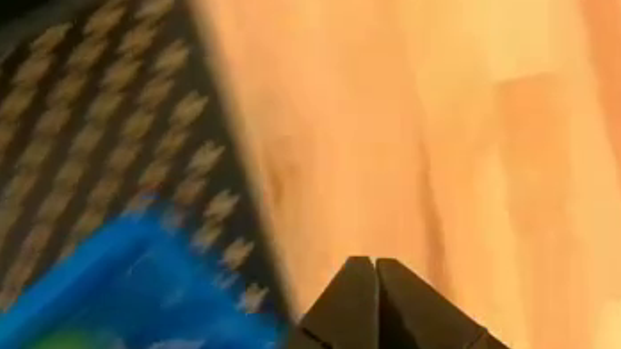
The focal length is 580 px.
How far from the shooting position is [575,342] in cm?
36.5

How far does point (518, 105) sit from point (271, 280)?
21.8 cm

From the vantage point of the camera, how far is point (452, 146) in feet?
1.12

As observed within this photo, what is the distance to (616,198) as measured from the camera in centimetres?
35.9

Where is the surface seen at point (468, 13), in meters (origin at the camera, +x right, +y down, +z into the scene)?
(0.092, -0.093, 0.333)

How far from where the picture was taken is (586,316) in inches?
14.34

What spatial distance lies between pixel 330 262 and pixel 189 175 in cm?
16.7

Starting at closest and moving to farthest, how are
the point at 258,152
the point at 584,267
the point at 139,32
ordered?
the point at 139,32
the point at 258,152
the point at 584,267

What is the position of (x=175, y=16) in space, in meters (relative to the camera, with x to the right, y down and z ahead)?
(-0.042, -0.049, 0.181)

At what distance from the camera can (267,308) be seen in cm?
19.4

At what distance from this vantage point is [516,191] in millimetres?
349

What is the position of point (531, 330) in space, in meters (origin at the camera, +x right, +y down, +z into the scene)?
(0.140, 0.099, 0.360)

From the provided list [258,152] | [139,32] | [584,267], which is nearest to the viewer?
[139,32]

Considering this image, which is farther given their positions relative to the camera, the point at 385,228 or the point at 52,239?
the point at 385,228

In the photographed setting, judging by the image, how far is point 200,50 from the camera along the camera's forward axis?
183 mm

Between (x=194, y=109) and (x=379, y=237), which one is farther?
(x=379, y=237)

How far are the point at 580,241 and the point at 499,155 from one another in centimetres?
7.9

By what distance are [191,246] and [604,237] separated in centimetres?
28.5

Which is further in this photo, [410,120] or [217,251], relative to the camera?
[410,120]

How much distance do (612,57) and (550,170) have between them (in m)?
0.08

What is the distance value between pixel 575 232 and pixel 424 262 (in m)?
0.10

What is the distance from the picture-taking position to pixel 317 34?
12.70 inches

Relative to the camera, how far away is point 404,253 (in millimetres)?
343
